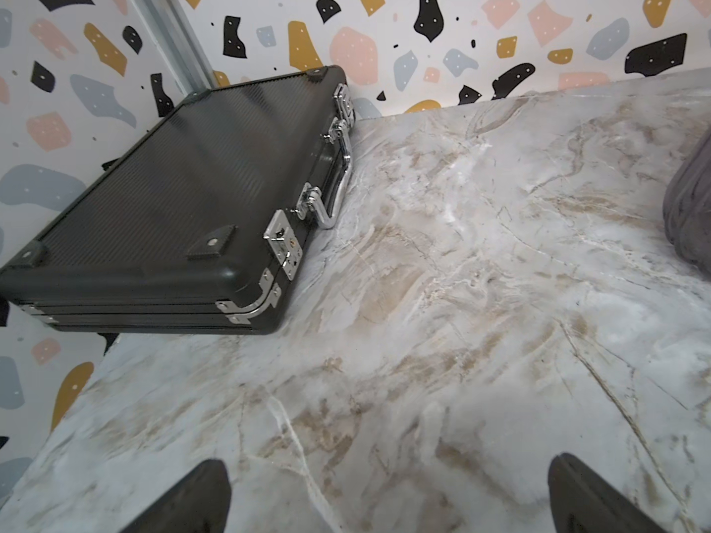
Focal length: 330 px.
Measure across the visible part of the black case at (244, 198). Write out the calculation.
True size ≈ 29.1 cm
Edges: (102, 331), (350, 101)
Apparent size = √((350 - 102)² + (331 - 101)²) = 338 px
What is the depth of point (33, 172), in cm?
28.6
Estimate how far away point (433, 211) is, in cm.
28.4
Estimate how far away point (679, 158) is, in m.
0.265
